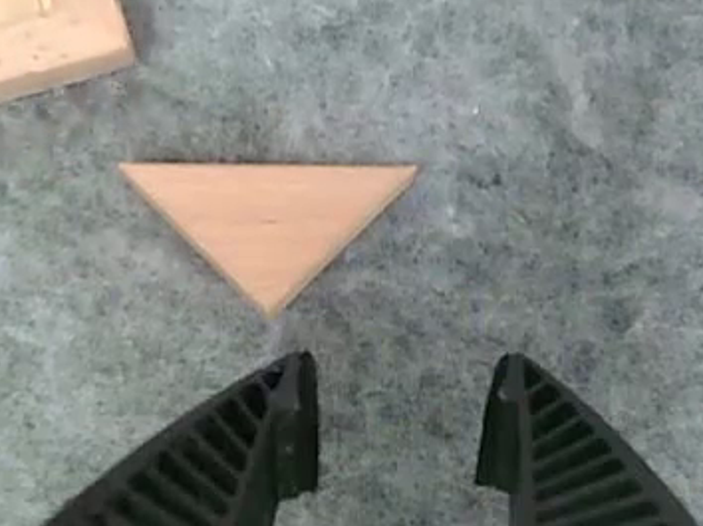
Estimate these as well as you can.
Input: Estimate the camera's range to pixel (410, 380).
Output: 0.153 m
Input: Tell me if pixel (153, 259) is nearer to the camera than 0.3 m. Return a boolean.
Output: True
